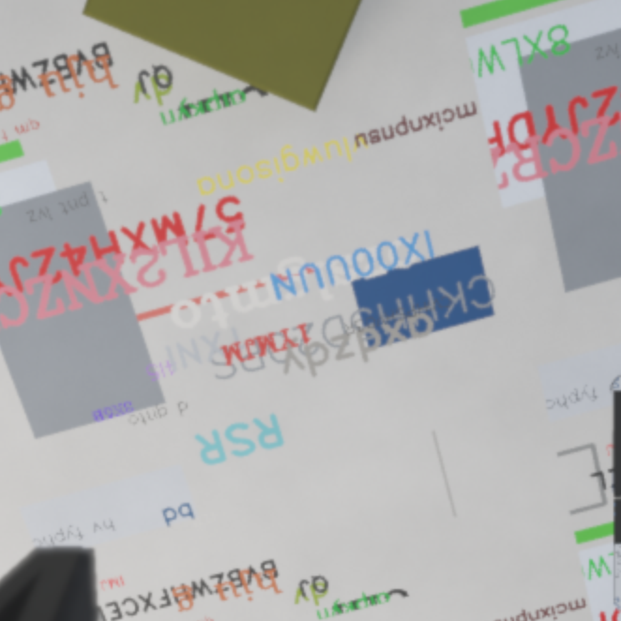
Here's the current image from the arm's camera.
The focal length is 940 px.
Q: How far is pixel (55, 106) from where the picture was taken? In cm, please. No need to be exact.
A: Roughly 27 centimeters
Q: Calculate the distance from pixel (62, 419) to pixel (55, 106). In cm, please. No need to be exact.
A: Roughly 10 centimeters
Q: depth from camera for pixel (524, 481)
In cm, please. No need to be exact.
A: Roughly 31 centimeters
